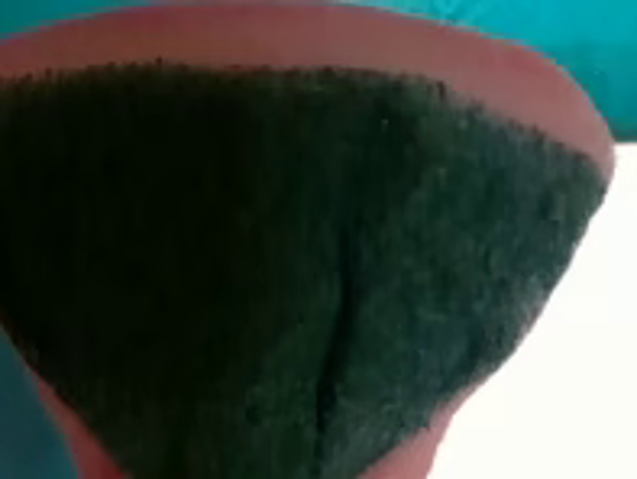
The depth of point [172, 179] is 80 millimetres.
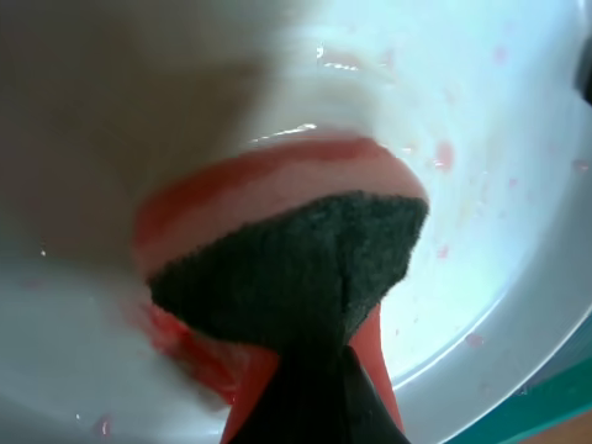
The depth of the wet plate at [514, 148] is 108 millimetres.
